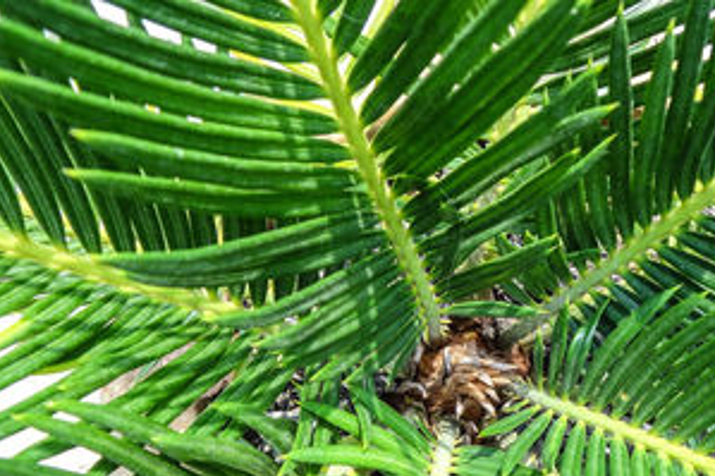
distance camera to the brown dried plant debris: 16.1 in.
